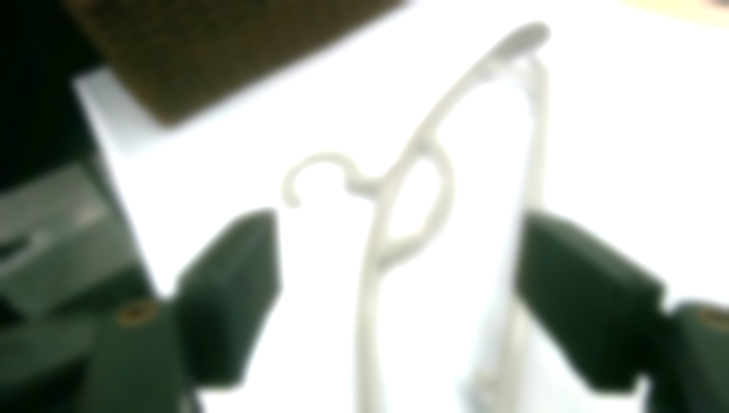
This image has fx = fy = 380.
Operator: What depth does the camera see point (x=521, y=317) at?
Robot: Somewhere near 7.9 inches.
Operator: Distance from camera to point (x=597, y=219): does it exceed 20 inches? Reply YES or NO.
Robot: NO
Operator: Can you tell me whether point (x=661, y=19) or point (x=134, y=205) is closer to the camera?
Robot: Point (x=134, y=205) is closer.
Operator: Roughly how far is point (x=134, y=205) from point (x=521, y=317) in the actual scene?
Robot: Around 11.8 inches, point to point.
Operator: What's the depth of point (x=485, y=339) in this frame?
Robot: Around 8.0 inches.
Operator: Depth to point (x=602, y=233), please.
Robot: Roughly 9.1 inches.
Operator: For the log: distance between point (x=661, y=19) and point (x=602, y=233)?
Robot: I get 10.7 inches.
